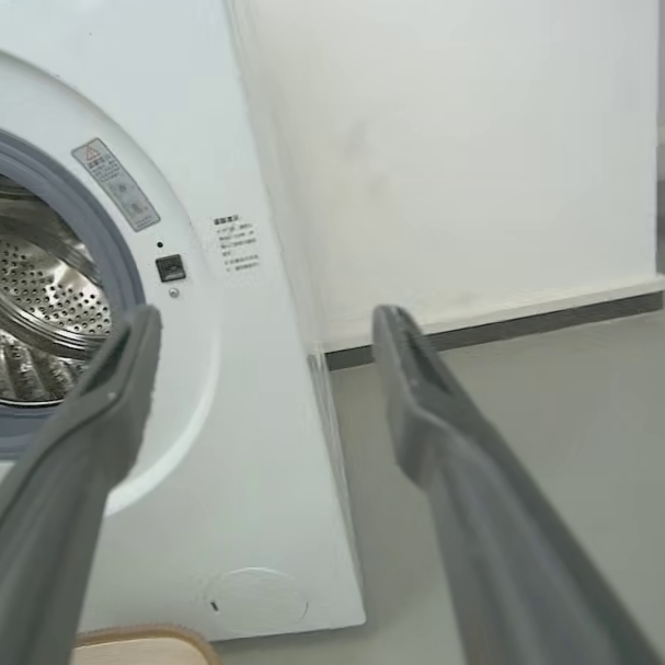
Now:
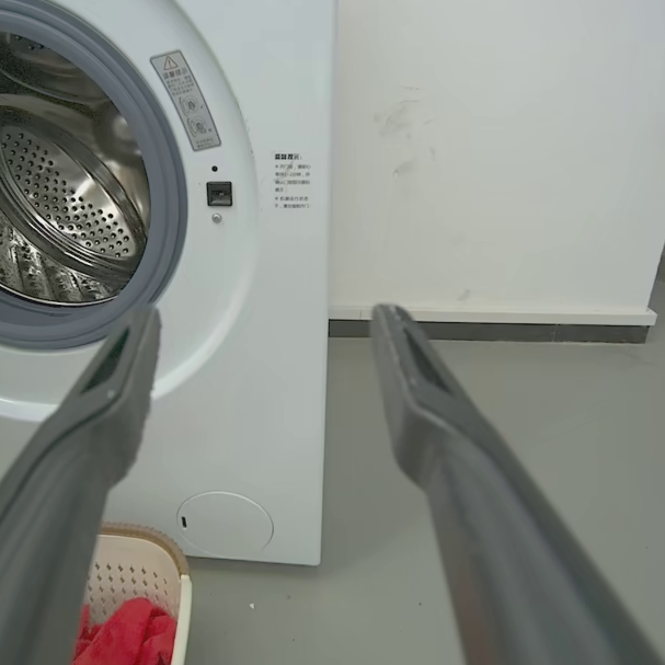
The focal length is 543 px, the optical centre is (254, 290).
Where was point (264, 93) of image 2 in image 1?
[189, 163]
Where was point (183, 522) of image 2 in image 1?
[213, 606]
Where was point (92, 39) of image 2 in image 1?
[11, 146]
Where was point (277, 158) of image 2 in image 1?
[217, 223]
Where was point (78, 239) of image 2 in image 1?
[65, 325]
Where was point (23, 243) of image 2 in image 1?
[11, 342]
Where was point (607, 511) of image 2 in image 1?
[658, 500]
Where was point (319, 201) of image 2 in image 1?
[270, 256]
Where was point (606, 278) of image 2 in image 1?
[605, 253]
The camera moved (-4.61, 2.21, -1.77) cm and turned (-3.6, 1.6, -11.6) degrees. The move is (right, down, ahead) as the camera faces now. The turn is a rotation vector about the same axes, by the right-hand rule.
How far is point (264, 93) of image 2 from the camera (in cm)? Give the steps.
Same point in image 1: (189, 163)
Lens distortion: small
Without the rotation = (189, 163) rotated by (3.6, -1.6, 11.6) degrees = (203, 114)
Disparity in x = 203 − 264 = -61 px
Pixels from centre = 203 − 254 = -51 px
Depth = (focal length × move right − pixels from centre × move ahead) ÷ disparity = (543 × (-4.61) − (-51) × (-1.77)) ÷ (-61) = (-2503.23 − 90.27) ÷ (-61) = -2593.5 ÷ (-61) = 42.5 cm
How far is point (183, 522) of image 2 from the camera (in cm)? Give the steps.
Same point in image 1: (213, 606)
Lens distortion: small
Without the rotation = (213, 606) rotated by (3.6, -1.6, 11.6) degrees = (142, 548)
Disparity in x = 142 − 183 = -41 px
Pixels from centre = 142 − 254 = -112 px
Depth = (focal length × move right − pixels from centre × move ahead) ÷ disparity = (543 × (-4.61) − (-112) × (-1.77)) ÷ (-41) = (-2503.23 − 198.24) ÷ (-41) = -2701.47 ÷ (-41) = 65.9 cm
